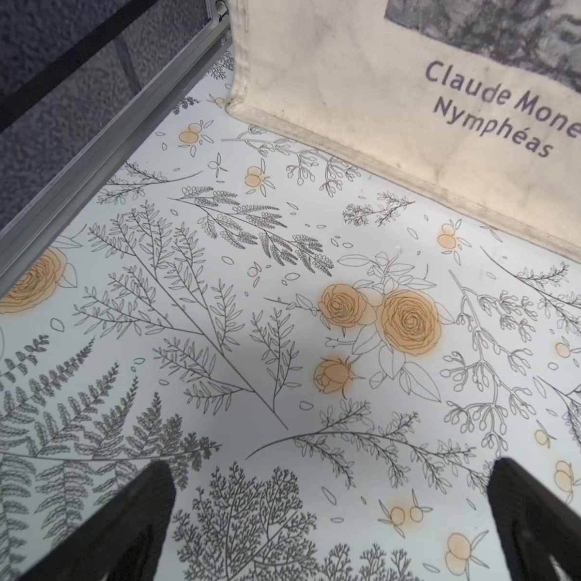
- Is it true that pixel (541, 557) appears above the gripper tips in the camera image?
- no
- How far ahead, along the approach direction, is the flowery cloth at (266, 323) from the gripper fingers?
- 94 mm
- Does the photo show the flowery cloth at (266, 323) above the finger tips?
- yes
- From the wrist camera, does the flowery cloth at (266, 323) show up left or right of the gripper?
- left
